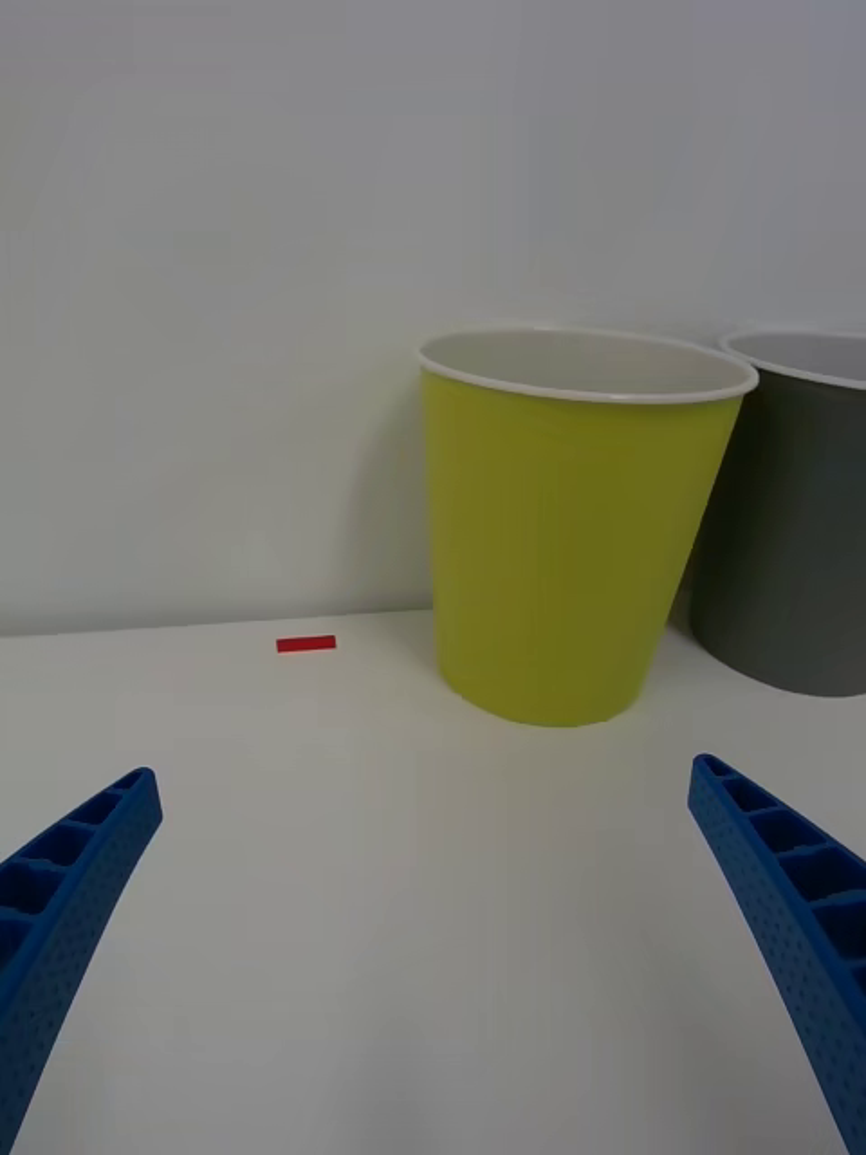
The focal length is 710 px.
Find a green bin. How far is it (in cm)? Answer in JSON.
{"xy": [572, 526], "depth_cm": 39.1}
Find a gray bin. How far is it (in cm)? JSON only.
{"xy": [805, 526], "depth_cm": 46.0}
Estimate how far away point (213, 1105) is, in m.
0.27
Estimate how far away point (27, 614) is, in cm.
55.0
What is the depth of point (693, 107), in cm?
46.5
